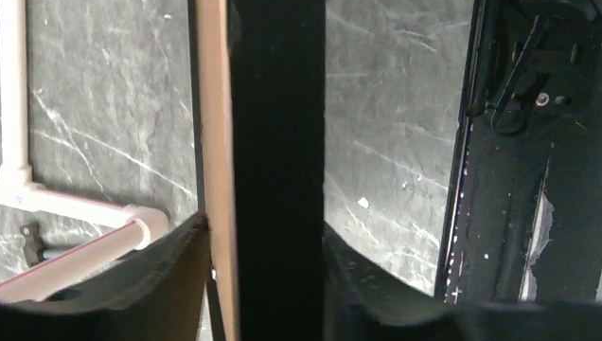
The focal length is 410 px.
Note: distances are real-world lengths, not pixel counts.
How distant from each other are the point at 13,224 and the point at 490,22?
578 millimetres

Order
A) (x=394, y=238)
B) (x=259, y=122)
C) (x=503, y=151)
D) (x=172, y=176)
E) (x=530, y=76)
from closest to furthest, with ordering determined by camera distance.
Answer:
(x=259, y=122) < (x=530, y=76) < (x=503, y=151) < (x=394, y=238) < (x=172, y=176)

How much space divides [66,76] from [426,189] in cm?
39.7

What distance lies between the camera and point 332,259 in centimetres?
10.0

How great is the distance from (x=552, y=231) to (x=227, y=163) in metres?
0.350

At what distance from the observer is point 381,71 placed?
359 millimetres

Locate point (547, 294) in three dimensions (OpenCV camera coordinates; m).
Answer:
(0.210, 0.106, 0.360)

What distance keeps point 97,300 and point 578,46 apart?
36.6 centimetres

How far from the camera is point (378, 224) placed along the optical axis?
38.8cm

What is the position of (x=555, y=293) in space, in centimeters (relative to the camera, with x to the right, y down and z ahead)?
(21.6, 10.5, 35.8)

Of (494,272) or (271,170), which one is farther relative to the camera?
(494,272)

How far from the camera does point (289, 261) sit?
0.307ft

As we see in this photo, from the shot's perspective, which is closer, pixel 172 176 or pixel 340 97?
pixel 340 97

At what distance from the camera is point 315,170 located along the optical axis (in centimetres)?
9.0

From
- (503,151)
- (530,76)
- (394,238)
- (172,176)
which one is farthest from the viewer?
(172,176)

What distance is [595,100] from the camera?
0.325 meters

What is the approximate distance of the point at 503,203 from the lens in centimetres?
35.9

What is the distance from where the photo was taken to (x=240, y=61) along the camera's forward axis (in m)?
0.082

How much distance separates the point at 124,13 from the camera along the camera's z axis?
407mm

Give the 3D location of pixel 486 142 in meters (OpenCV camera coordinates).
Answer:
(0.155, -0.023, 0.352)

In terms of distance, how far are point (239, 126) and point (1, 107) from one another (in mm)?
524

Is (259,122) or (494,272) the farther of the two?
(494,272)
